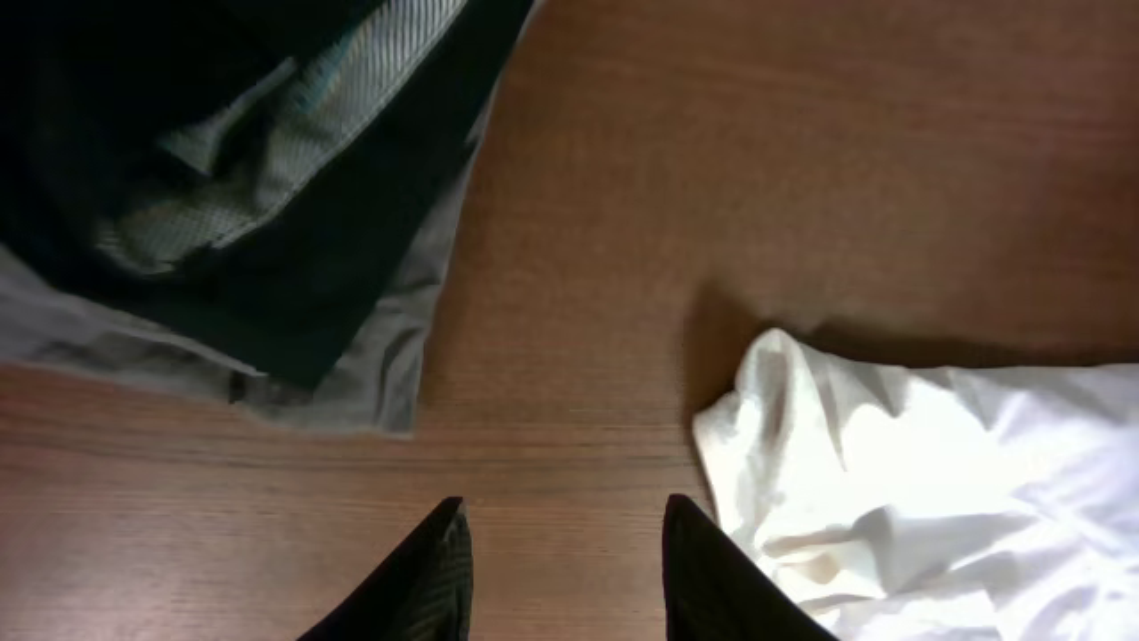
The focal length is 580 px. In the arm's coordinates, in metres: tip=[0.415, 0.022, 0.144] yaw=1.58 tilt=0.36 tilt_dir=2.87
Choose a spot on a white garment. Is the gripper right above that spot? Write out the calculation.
White garment: pixel (928, 488)
Spot straight below the gripper: (532, 357)
Error right in the picture ≈ 0.194 m
Error up in the picture ≈ -0.069 m
Picture right, in the arm's axes = (cos(yaw), sin(yaw)) = (cos(1.58), sin(1.58)) = (-0.009, 1.000)
Picture up, in the arm's axes = (-sin(yaw), cos(yaw)) = (-1.000, -0.009)
Move = error right × picture right + error up × picture up = 0.194 × (-0.009, 1.000) + (-0.069) × (-1.000, -0.009) = (0.067, 0.195) m
New position = tip + move = (0.415, 0.022) + (0.067, 0.195) = (0.482, 0.217) m
Distance to move = √(0.067² + 0.195²) = 0.206 m
Lined up (within 0.02 m)? 0.206 ≥ 0.02, so no
